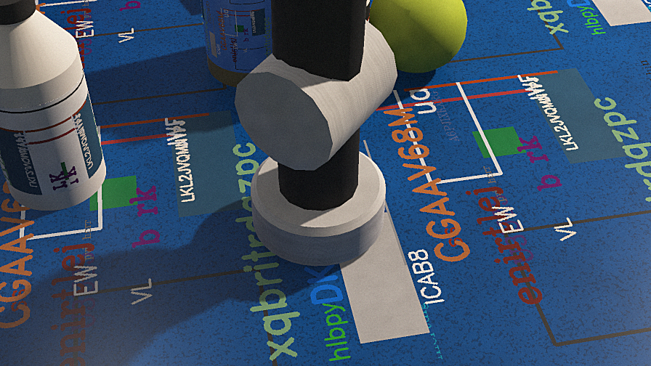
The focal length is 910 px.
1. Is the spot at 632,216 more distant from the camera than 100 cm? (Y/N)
N
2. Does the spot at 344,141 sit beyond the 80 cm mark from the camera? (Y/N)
N
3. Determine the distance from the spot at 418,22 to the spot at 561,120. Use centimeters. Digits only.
12.9
